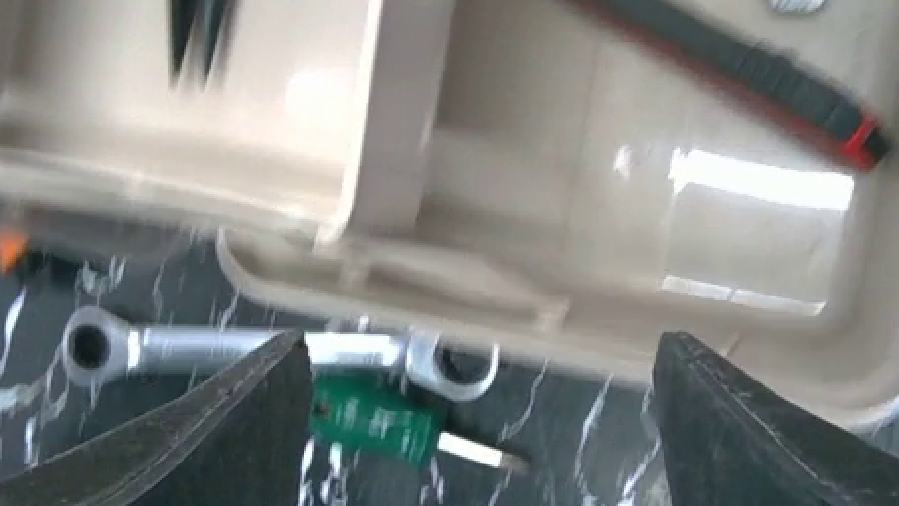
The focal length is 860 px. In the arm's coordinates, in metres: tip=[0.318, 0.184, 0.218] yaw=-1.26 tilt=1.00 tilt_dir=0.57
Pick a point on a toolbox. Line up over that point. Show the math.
Toolbox: at (581, 170)
Where the gripper would land: (621, 327)
Error right in the image ≈ -0.033 m
Error up in the image ≈ 0.061 m
Image right, in the arm's axes = (cos(yaw), sin(yaw)) = (cos(-1.26), sin(-1.26)) = (0.306, -0.952)
Image up, in the arm's axes = (-sin(yaw), cos(yaw)) = (0.952, 0.306)
Move = error right * image right + error up * image up = -0.033 * (0.306, -0.952) + 0.061 * (0.952, 0.306) = (0.048, 0.050) m
Target = tip + move = (0.318, 0.184) + (0.048, 0.050) = (0.366, 0.234) m
Distance to move = sqrt(0.048^2 + 0.050^2) = 0.069 m
Lined up before the move (within 0.02 m)? 0.069 >= 0.02, so no
